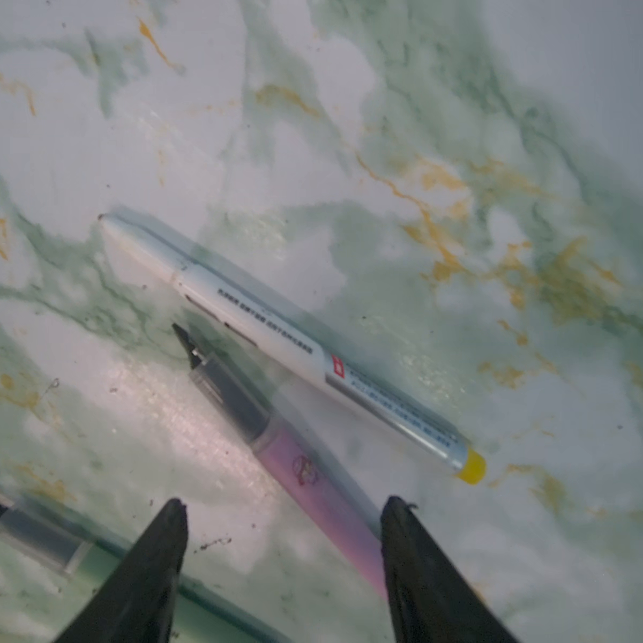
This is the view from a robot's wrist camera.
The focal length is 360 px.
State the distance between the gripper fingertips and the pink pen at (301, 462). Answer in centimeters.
1.8
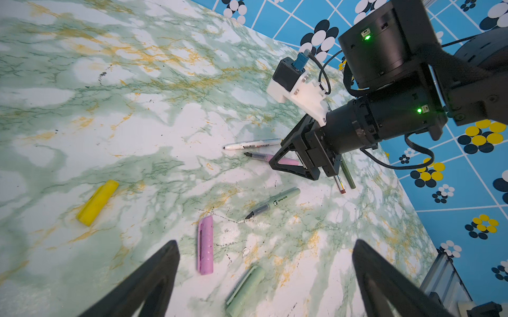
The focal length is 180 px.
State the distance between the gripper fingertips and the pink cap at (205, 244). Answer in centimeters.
13.8
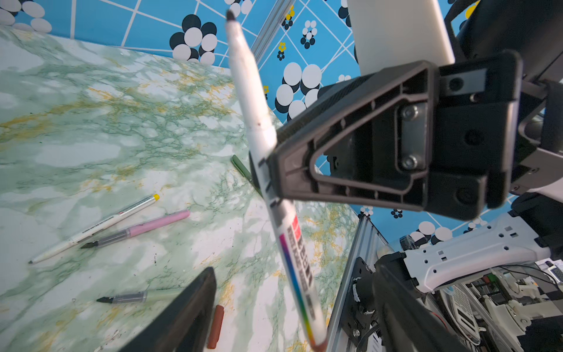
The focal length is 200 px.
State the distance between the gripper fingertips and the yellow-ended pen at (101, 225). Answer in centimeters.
28.1
